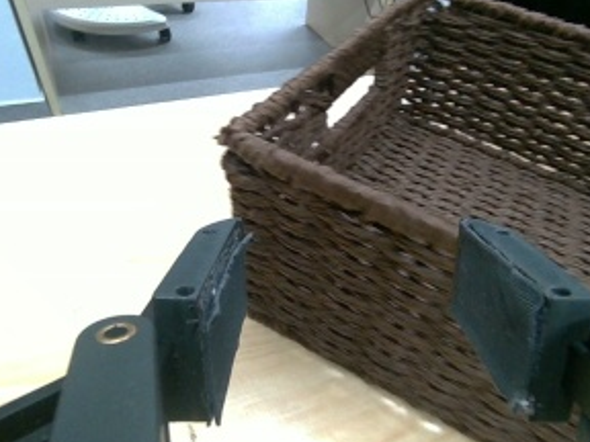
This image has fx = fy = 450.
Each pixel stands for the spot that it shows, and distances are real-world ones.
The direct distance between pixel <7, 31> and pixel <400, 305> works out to 137.6 cm.
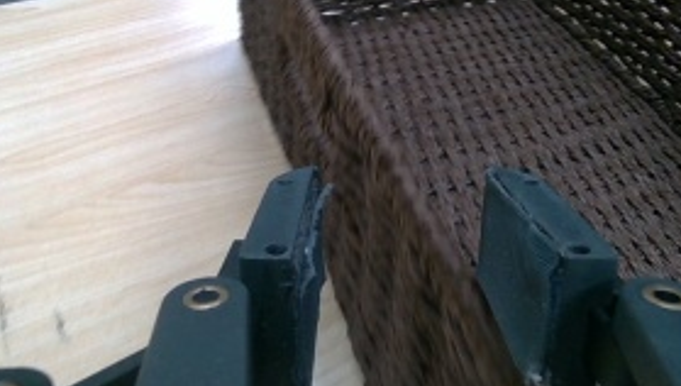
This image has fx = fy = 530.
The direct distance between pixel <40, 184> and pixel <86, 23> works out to 16.8 cm.
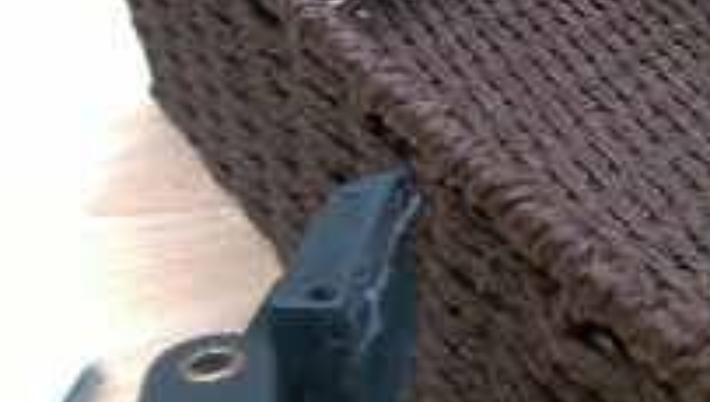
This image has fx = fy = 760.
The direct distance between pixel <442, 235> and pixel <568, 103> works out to 17.7 cm.
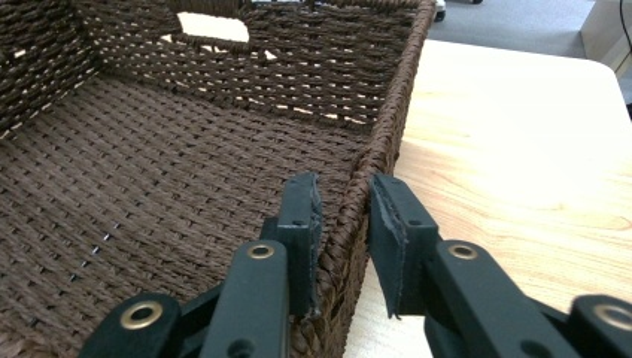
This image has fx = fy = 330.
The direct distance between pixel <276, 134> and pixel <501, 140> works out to 20.4 cm.
